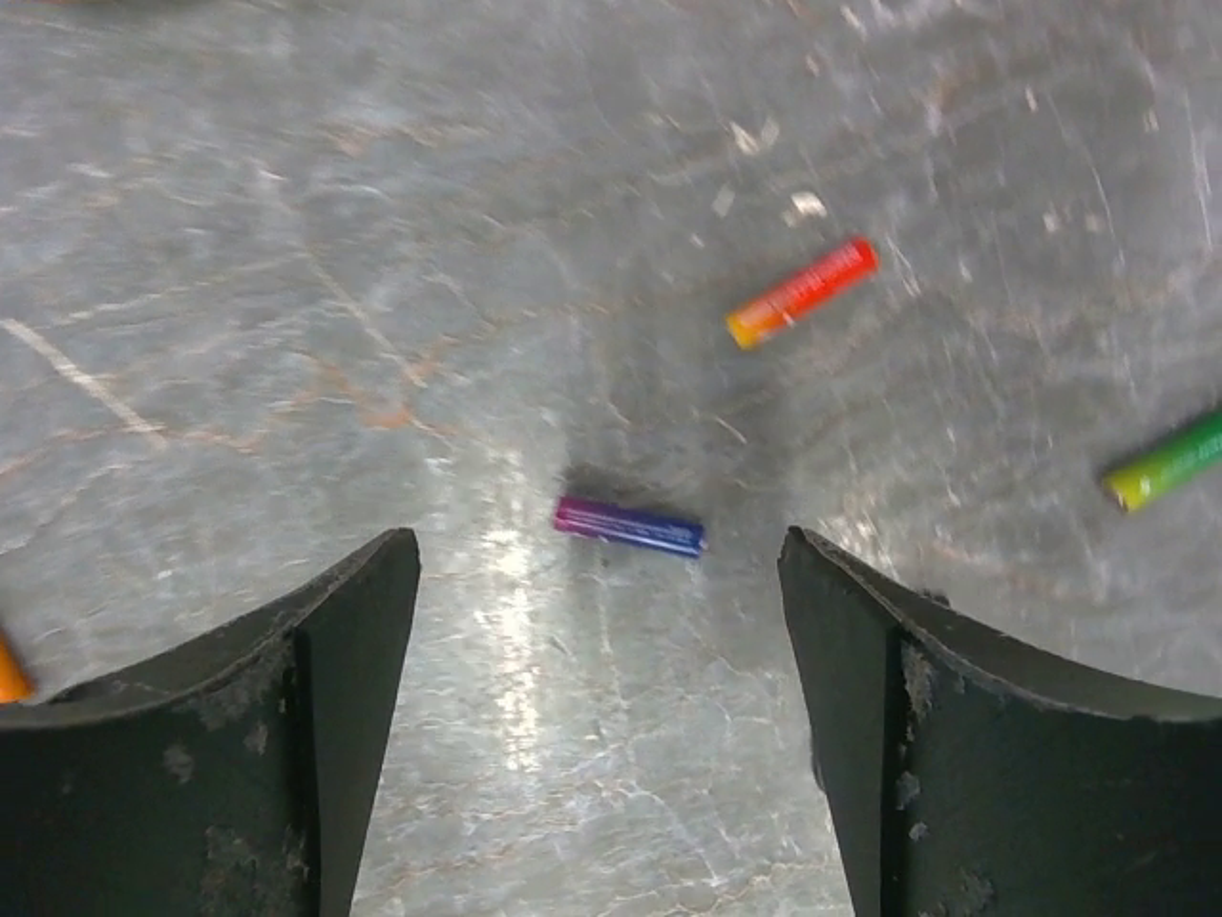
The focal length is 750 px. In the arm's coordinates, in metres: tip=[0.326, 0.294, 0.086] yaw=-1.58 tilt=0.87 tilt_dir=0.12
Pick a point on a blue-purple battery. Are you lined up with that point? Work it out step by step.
Blue-purple battery: pixel (629, 526)
Spot straight below the gripper: (633, 519)
Offset right in the picture ≈ -0.001 m
Offset up in the picture ≈ -0.002 m
Picture right, in the arm's axes = (cos(yaw), sin(yaw)) = (cos(-1.58), sin(-1.58)) = (-0.009, -1.000)
Picture up, in the arm's axes = (-sin(yaw), cos(yaw)) = (1.000, -0.009)
Move = offset right × picture right + offset up × picture up = -0.001 × (-0.009, -1.000) + (-0.002) × (1.000, -0.009) = (-0.002, 0.001) m
Target = tip + move = (0.326, 0.294) + (-0.002, 0.001) = (0.324, 0.295) m
Distance to move = √((-0.002)² + 0.001²) = 0.002 m
Lined up (within 0.02 m)? 0.002 < 0.02, so yes
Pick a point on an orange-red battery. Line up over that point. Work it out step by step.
Orange-red battery: pixel (802, 291)
Spot straight below the gripper: (633, 519)
Offset right in the picture ≈ 0.047 m
Offset up in the picture ≈ 0.061 m
Picture right, in the arm's axes = (cos(yaw), sin(yaw)) = (cos(-1.58), sin(-1.58)) = (-0.009, -1.000)
Picture up, in the arm's axes = (-sin(yaw), cos(yaw)) = (1.000, -0.009)
Move = offset right × picture right + offset up × picture up = 0.047 × (-0.009, -1.000) + 0.061 × (1.000, -0.009) = (0.061, -0.048) m
Target = tip + move = (0.326, 0.294) + (0.061, -0.048) = (0.387, 0.246) m
Distance to move = √(0.061² + (-0.048)²) = 0.078 m
Lined up already (within 0.02 m)? 0.078 ≥ 0.02, so no
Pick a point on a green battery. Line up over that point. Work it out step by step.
Green battery: pixel (1169, 461)
Spot straight below the gripper: (633, 519)
Offset right in the picture ≈ 0.140 m
Offset up in the picture ≈ 0.015 m
Picture right, in the arm's axes = (cos(yaw), sin(yaw)) = (cos(-1.58), sin(-1.58)) = (-0.009, -1.000)
Picture up, in the arm's axes = (-sin(yaw), cos(yaw)) = (1.000, -0.009)
Move = offset right × picture right + offset up × picture up = 0.140 × (-0.009, -1.000) + 0.015 × (1.000, -0.009) = (0.014, -0.140) m
Target = tip + move = (0.326, 0.294) + (0.014, -0.140) = (0.340, 0.154) m
Distance to move = √(0.014² + (-0.140)²) = 0.141 m
Lined up already (within 0.02 m)? 0.141 ≥ 0.02, so no
